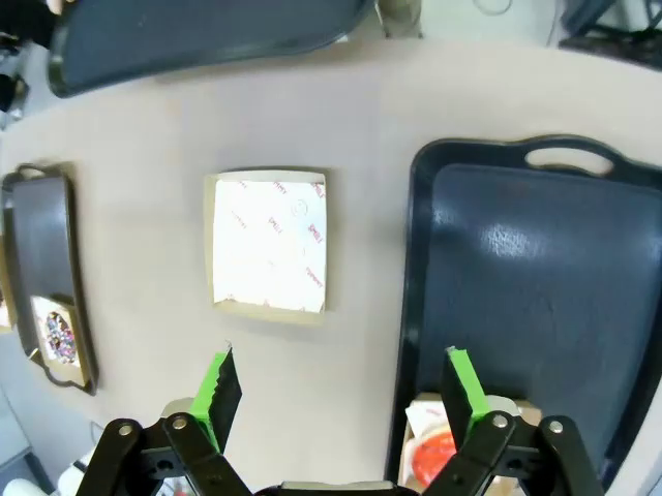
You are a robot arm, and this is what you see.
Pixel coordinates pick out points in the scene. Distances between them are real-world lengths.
The distance separating point (274, 368) and point (412, 165) is roughly 27.3 centimetres.
The photo places point (48, 417) at a depth of 240.2 centimetres.
The vector from point (503, 167) to point (566, 196) has a length of 6.6 centimetres.
As for point (566, 196) and point (274, 368), the farther away is point (274, 368).
Along the camera's viewing axis, point (358, 386) is 39.5 centimetres out.
Of point (412, 165) and point (369, 342), the one farther from the camera is point (369, 342).
Point (503, 167) sits 30.3 centimetres from the camera.
